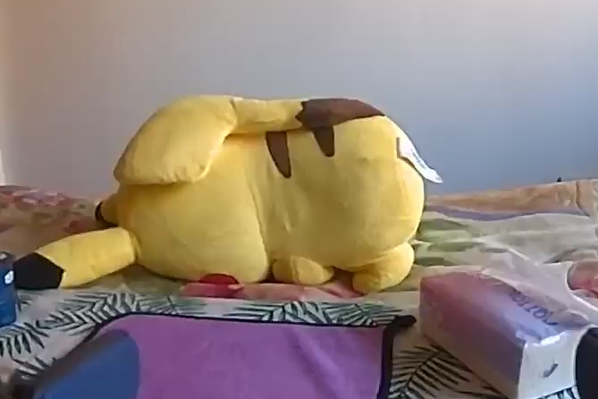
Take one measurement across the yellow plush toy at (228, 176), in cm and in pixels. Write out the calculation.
Physical size ≈ 21.5 cm
Endpoints: (227, 275), (229, 98)
Size in pixels = √((229 - 227)² + (275 - 98)²) = 177 px
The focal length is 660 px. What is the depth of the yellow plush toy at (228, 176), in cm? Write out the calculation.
Depth = focal length · physical size / size in pixels = 660 · 21.5 / 177 = 80.2 cm
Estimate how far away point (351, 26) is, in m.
1.750
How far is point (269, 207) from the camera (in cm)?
77.6
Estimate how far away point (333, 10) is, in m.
1.746
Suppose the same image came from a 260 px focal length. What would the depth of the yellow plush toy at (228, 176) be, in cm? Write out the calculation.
Depth = focal length · physical size / size in pixels = 260 · 21.5 / 177 = 31.6 cm
